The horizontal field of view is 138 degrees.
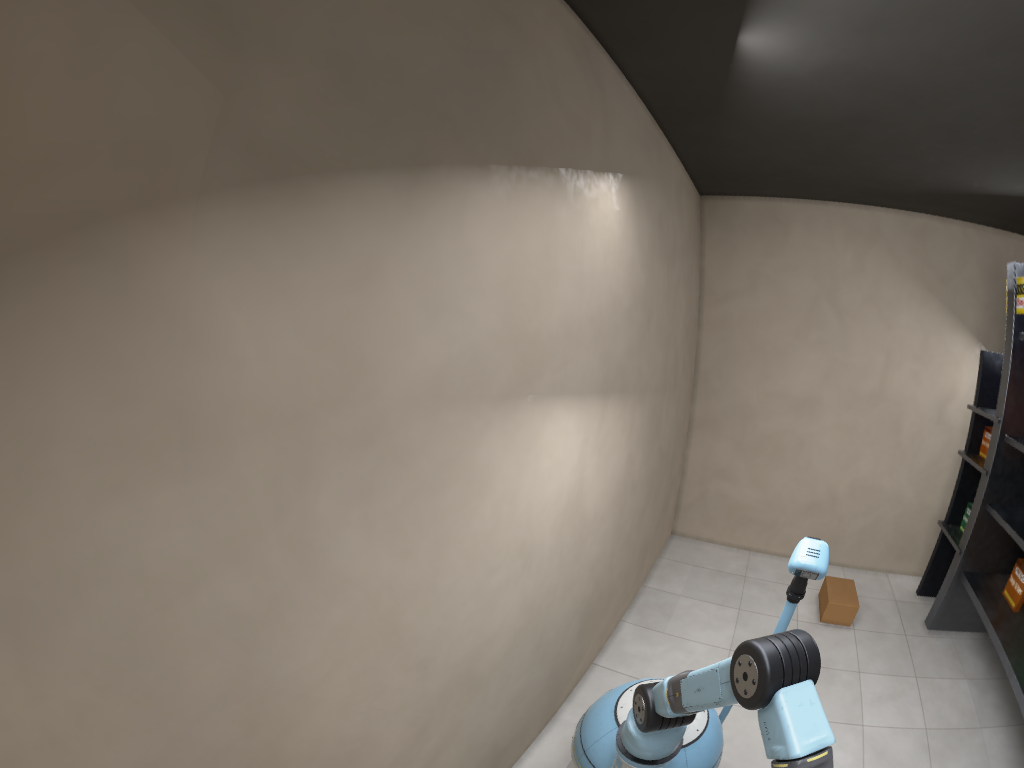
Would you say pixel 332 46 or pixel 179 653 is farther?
pixel 332 46

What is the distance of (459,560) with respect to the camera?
87.0 cm

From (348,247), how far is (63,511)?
50.8 centimetres

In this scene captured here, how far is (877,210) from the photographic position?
218.7 centimetres

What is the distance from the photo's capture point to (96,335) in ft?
0.939

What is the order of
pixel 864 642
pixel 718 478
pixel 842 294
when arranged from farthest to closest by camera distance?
pixel 718 478 > pixel 842 294 > pixel 864 642

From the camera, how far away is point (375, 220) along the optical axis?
58.6 centimetres

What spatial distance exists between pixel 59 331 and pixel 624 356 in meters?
1.637

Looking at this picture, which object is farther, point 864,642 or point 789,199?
point 789,199

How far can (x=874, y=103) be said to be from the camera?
3.396 ft

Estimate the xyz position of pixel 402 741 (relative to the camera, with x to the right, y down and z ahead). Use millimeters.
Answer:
(-263, 860, 745)

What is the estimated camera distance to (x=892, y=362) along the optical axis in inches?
90.61

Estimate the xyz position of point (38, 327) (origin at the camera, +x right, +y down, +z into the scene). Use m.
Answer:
(-0.465, -0.055, 0.226)

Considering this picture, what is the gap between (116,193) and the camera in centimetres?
27.4

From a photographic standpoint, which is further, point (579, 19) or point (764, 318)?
point (764, 318)

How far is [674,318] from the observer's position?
2364mm

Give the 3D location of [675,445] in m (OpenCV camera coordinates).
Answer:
(1.182, 0.444, 2.899)

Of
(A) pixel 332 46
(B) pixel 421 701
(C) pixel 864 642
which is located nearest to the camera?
(A) pixel 332 46

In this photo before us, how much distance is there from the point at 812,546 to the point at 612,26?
1.645 m

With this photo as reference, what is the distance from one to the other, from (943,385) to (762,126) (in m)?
2.462

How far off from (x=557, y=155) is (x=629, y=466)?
1.389 m

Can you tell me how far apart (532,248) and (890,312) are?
121.46 inches

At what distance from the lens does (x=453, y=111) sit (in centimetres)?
67.7
